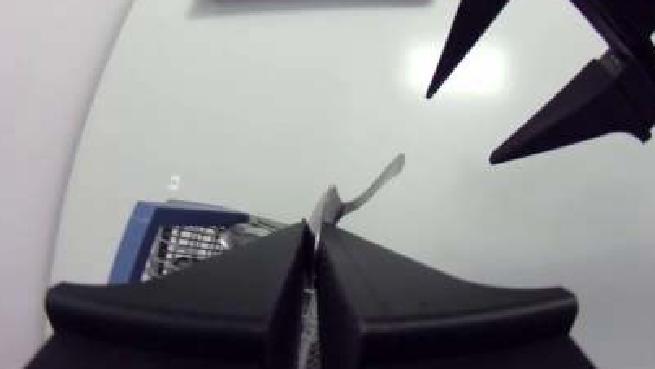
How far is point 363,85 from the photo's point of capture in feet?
1.243

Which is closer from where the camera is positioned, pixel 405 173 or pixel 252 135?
pixel 405 173

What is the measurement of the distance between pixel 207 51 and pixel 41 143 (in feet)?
1.095

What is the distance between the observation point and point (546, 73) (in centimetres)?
31.3

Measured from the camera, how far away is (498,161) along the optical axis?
169mm

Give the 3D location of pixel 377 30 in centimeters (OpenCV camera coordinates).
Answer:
(5.8, -17.2, 38.6)

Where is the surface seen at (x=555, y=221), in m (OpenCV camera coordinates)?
(0.206, 0.040, 0.289)

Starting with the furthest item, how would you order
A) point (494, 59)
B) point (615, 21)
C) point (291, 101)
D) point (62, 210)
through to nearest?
point (62, 210) → point (291, 101) → point (494, 59) → point (615, 21)

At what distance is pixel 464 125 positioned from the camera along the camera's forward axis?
335 millimetres

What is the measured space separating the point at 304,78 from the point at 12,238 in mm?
537

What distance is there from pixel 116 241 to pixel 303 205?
29.0cm

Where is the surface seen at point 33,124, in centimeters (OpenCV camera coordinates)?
(-47.9, -8.2, 45.5)

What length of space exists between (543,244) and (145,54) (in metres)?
0.602

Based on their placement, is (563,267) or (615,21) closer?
(615,21)

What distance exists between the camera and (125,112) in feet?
1.646

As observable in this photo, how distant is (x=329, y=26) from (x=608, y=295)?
1.379 feet

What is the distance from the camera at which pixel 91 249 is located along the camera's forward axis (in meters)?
0.472

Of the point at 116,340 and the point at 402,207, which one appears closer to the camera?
the point at 116,340

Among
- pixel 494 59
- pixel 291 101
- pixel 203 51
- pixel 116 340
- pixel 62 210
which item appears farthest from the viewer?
pixel 62 210

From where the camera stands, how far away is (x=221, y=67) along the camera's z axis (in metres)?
0.452

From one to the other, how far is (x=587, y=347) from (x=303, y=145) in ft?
1.170

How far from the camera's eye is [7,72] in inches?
15.31

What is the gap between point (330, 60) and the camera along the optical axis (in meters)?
0.398
